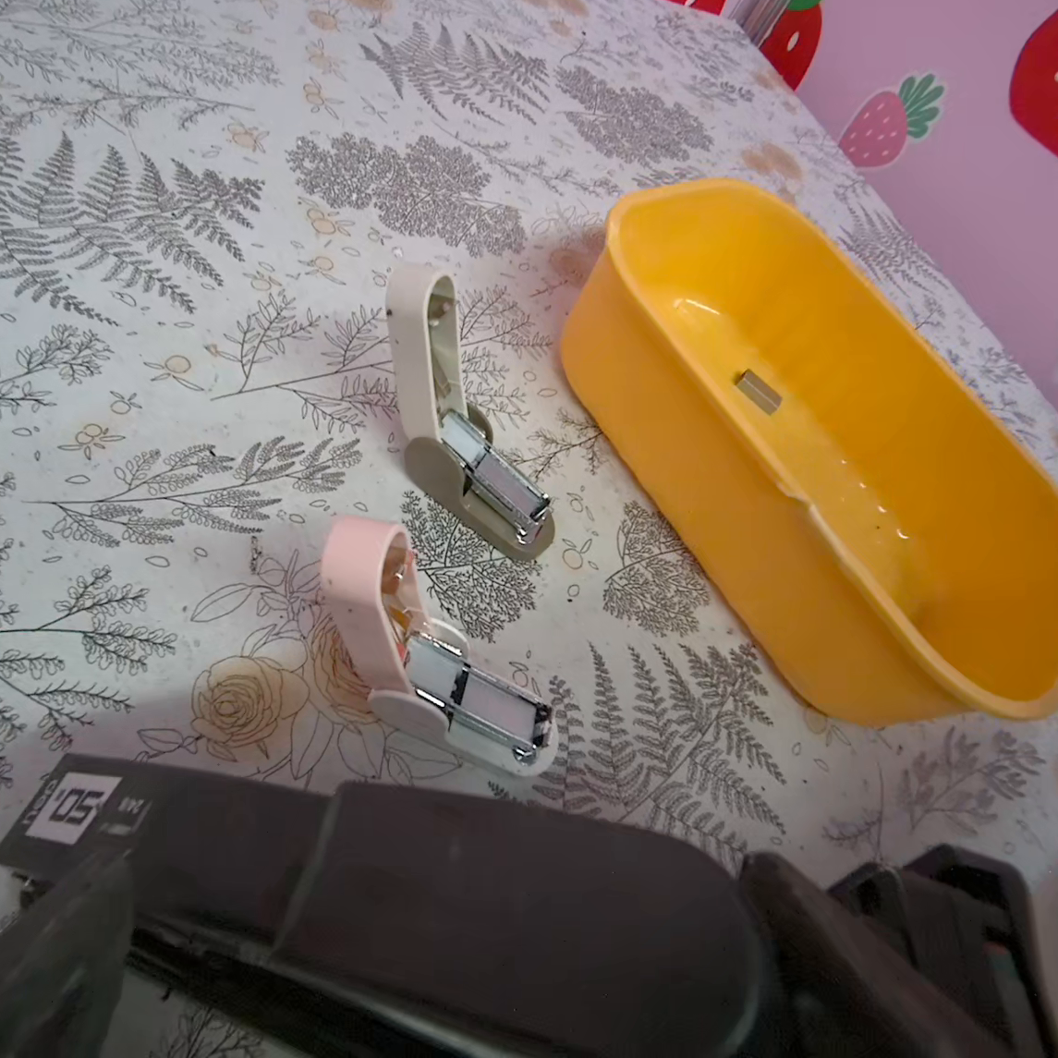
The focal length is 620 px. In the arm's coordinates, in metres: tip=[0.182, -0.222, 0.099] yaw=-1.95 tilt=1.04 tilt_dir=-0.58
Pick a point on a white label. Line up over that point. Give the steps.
White label: at (84, 790)
Going straight down, the gripper lands at: (317, 909)
Error right in the image ~ -0.060 m
Error up in the image ~ 0.021 m
Image right, in the arm's axes = (cos(yaw), sin(yaw)) = (cos(-1.95), sin(-1.95)) = (-0.370, -0.929)
Image up, in the arm's axes = (-sin(yaw), cos(yaw)) = (0.929, -0.370)
Move = error right * image right + error up * image up = -0.060 * (-0.370, -0.929) + 0.021 * (0.929, -0.370) = (0.042, 0.048) m
Goal = tip + move = (0.182, -0.222) + (0.042, 0.048) = (0.224, -0.174) m
Length of the move = sqrt(0.042**2 + 0.048**2) = 0.064 m
Lined up to begin with (within 0.02 m)? 0.064 >= 0.02, so no
